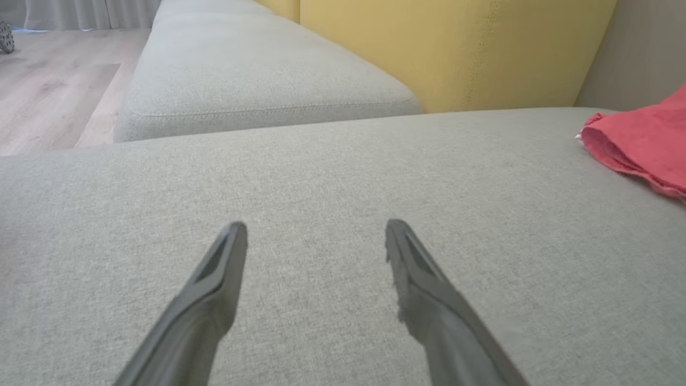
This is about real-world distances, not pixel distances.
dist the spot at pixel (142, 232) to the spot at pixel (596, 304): 282 millimetres
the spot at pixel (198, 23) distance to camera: 1086 millimetres
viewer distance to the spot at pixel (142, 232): 221 millimetres
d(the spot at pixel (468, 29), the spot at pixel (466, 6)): 39 millimetres
